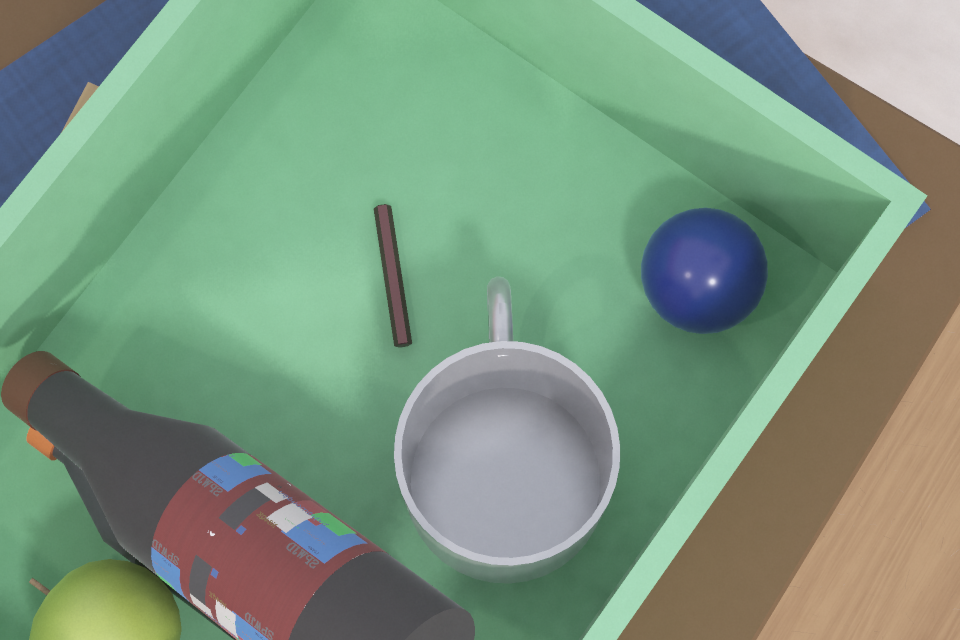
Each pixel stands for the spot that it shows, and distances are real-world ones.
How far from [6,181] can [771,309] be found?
14.38 inches

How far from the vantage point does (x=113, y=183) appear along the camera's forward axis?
79.4 centimetres

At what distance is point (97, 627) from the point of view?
73.3 cm

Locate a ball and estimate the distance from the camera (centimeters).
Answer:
[704, 270], 78.9 centimeters

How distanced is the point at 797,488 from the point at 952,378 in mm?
819

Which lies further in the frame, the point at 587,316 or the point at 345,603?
the point at 587,316

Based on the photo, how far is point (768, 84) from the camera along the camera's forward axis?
86.9 centimetres

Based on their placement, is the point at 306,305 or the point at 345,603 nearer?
the point at 345,603

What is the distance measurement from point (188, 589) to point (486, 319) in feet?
0.70

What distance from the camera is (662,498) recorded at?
0.82 m

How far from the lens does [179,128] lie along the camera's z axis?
2.700 ft

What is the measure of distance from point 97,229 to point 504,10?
0.686 feet

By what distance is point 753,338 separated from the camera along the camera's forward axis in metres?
0.84

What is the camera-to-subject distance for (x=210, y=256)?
849 mm

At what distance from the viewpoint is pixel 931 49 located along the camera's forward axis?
42.15 inches

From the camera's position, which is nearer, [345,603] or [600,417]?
[345,603]

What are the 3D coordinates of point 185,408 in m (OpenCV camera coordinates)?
(-0.135, 0.041, 0.833)

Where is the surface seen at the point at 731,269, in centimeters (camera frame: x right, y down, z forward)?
(10.9, -2.2, 79.0)
